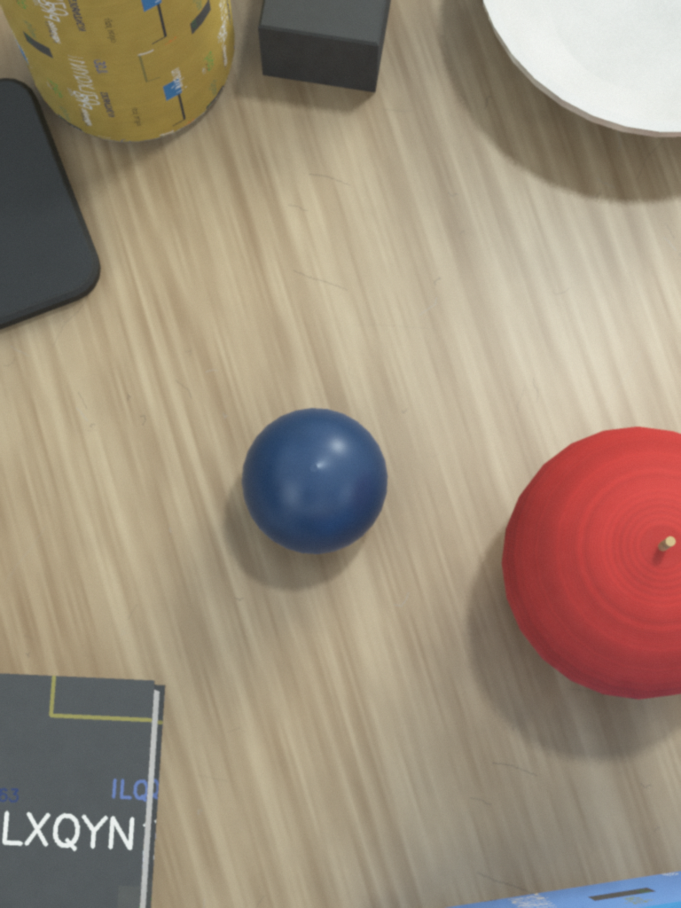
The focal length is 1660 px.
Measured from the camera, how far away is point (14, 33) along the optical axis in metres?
0.480

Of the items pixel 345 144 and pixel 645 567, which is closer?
pixel 645 567

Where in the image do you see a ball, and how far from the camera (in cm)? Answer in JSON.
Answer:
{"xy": [314, 481], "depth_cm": 46.5}

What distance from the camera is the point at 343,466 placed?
0.468 m

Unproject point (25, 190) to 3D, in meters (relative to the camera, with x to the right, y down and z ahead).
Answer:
(-0.098, -0.082, 0.516)

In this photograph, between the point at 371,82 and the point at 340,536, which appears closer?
the point at 340,536

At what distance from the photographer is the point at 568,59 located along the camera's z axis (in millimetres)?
528

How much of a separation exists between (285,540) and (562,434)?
96mm

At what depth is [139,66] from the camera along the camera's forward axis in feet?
1.540

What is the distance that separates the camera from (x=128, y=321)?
0.517m

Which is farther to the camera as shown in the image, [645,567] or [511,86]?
[511,86]

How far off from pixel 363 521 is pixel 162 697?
3.24 inches

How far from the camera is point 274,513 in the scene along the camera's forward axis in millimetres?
471

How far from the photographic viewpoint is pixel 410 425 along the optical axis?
51.2 centimetres

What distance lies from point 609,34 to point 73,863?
0.303 m

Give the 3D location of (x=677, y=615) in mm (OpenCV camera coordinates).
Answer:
(88, 42, 434)

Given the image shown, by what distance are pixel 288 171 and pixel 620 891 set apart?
0.788 feet

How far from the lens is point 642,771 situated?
49.3cm
